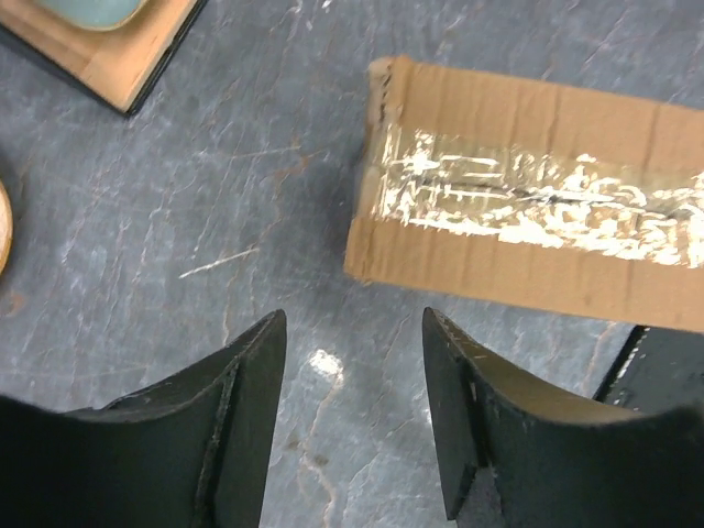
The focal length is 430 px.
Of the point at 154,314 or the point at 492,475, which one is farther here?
the point at 154,314

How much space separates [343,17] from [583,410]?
0.37 m

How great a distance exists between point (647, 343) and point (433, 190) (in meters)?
0.25

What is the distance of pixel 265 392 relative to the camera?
120mm

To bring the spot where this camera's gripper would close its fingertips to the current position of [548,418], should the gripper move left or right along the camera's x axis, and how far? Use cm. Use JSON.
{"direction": "right", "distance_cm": 2.9}

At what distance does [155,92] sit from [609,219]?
0.34 metres

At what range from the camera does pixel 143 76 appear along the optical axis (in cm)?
34.1

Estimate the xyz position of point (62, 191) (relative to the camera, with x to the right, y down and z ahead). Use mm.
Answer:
(-243, -61, 350)

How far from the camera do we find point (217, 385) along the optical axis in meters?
0.09

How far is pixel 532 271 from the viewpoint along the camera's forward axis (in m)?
0.21

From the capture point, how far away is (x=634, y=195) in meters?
0.21

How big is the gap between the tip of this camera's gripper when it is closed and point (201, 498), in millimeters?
83

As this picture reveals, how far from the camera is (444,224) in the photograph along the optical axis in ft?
0.69

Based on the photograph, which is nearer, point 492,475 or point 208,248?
point 492,475

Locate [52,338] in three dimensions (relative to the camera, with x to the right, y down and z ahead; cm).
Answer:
(-24.7, 5.8, 34.5)

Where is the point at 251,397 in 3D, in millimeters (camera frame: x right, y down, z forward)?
(-26, 32, 104)

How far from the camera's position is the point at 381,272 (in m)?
0.21

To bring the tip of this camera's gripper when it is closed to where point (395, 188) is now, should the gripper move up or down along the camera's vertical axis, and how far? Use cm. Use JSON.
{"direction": "up", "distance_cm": 5.6}

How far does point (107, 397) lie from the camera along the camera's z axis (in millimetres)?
343

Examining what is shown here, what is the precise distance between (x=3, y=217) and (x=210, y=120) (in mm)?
172

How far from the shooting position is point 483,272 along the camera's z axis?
0.689 feet

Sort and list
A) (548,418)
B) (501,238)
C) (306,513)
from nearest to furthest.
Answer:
(548,418) → (501,238) → (306,513)

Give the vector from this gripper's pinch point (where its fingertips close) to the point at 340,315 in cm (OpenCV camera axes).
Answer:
(-1.3, 2.1, 19.6)

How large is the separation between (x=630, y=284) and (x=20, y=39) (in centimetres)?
40.8

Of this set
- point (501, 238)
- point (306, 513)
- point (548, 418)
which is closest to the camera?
point (548, 418)

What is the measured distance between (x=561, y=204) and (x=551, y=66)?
0.20 meters

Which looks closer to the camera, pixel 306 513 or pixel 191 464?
pixel 191 464
